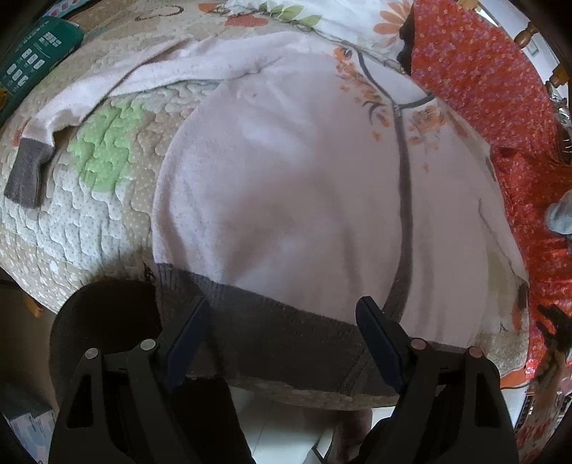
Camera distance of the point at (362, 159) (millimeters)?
208 millimeters

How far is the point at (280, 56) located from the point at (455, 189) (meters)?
0.320 meters

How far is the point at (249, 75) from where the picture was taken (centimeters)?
20.8 centimeters

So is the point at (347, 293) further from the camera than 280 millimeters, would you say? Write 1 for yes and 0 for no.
0

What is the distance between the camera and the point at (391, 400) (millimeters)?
177 millimeters

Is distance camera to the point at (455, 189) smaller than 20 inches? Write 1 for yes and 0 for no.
1

